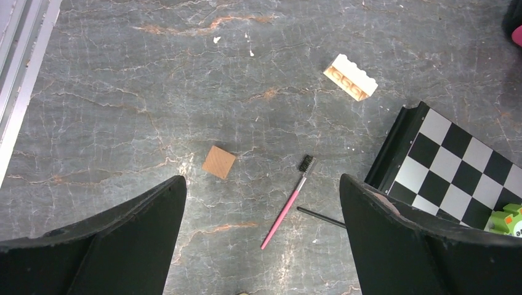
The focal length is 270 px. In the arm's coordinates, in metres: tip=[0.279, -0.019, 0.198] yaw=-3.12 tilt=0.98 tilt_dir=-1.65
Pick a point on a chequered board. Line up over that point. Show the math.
Chequered board: at (457, 180)
Going straight down, the gripper lands at: (241, 176)
Error right in the image ≈ 0.276 m
Error up in the image ≈ -0.009 m
Image right, in the arm's axes = (cos(yaw), sin(yaw)) = (cos(-3.12), sin(-3.12)) = (-1.000, -0.022)
Image up, in the arm's axes = (-sin(yaw), cos(yaw)) = (0.022, -1.000)
Move = error right × image right + error up × image up = 0.276 × (-1.000, -0.022) + (-0.009) × (0.022, -1.000) = (-0.276, 0.003) m
New position = tip + move = (0.279, -0.019) + (-0.276, 0.003) = (0.003, -0.016) m
Distance to move = √((-0.276)² + 0.003²) = 0.276 m
Lined up to begin with (within 0.02 m)? 0.276 ≥ 0.02, so no
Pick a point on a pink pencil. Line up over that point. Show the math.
Pink pencil: at (309, 162)
Going straight down, the gripper lands at: (241, 176)
Error right in the image ≈ 0.088 m
Error up in the image ≈ 0.017 m
Image right, in the arm's axes = (cos(yaw), sin(yaw)) = (cos(-3.12), sin(-3.12)) = (-1.000, -0.022)
Image up, in the arm's axes = (-sin(yaw), cos(yaw)) = (0.022, -1.000)
Move = error right × image right + error up × image up = 0.088 × (-1.000, -0.022) + 0.017 × (0.022, -1.000) = (-0.088, -0.019) m
New position = tip + move = (0.279, -0.019) + (-0.088, -0.019) = (0.191, -0.038) m
Distance to move = √((-0.088)² + (-0.019)²) = 0.090 m
Lined up to begin with (within 0.02 m)? 0.090 ≥ 0.02, so no
